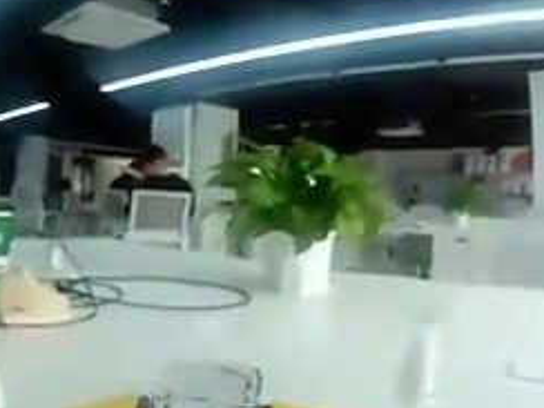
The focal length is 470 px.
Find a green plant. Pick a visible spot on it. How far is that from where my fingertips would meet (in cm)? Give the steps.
Where the fingertips would meet: pixel (261, 368), depth ≈ 12.8 cm
Green plant: pixel (304, 190), depth ≈ 86.3 cm
Ahead = object depth - fingertip depth = 86.3 - 12.8 = 73.5 cm
Right of the fingertips ≈ 13.9 cm
Down from the fingertips ≈ -2.8 cm
Straight-line distance = √(ahead² + right² + down²) = √(73.5² + 13.9² + (-2.8)²) = 74.9 cm
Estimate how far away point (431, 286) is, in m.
1.026
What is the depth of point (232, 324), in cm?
70.9
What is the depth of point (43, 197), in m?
5.115
